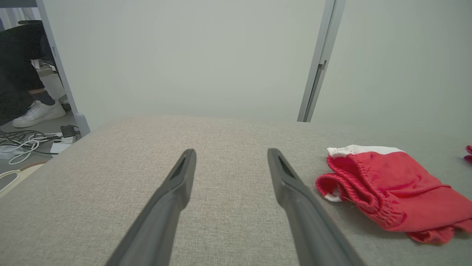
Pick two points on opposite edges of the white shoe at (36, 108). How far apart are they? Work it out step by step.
Real size ≈ 13.8 cm
Edge pixels: (34, 101), (40, 122)
Apparent size = √((40 − 34)² + (122 − 101)²) = 22 px
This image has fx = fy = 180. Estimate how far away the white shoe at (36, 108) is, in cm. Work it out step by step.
Depth = focal length × real size ÷ apparent size = 180 × 13.8 ÷ 22 = 112.9 cm
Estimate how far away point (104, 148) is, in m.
0.341
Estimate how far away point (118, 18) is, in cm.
58.8
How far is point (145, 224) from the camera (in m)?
0.060
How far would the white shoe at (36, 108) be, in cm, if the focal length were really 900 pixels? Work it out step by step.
Depth = focal length × real size ÷ apparent size = 900 × 13.8 ÷ 22 = 564.5 cm
